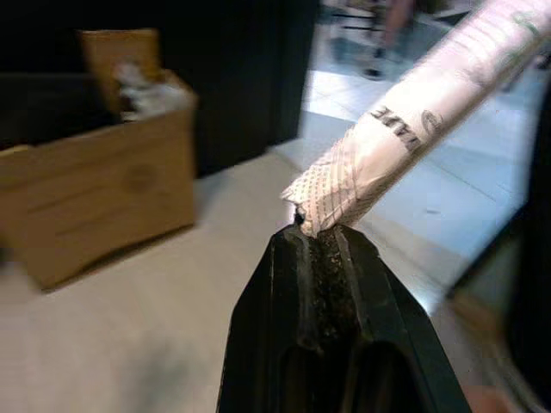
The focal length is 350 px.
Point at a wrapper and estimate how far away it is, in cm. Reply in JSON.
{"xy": [421, 112], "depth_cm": 9.3}
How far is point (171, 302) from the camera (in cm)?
83.2
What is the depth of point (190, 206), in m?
0.913
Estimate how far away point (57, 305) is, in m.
0.813
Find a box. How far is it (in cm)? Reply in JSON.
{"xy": [95, 189], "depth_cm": 74.6}
